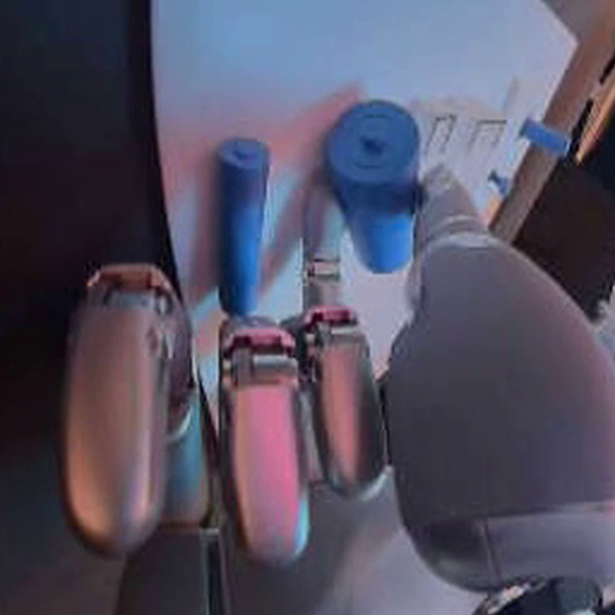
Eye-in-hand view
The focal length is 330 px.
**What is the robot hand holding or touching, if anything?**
A thick blue cylindrical object

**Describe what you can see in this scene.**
A metallic robot hand reaches over a pale, light-coloured surface with blue cylindrical objects on it. Pinkish and bluish light falls across the hand and the surface, and the area to the left is very dark.

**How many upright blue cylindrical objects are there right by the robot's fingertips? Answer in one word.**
Two

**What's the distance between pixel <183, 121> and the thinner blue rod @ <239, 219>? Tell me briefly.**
About 0.028 m apart.

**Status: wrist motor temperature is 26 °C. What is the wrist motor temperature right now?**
The wrist motor temperature is 26 °C.

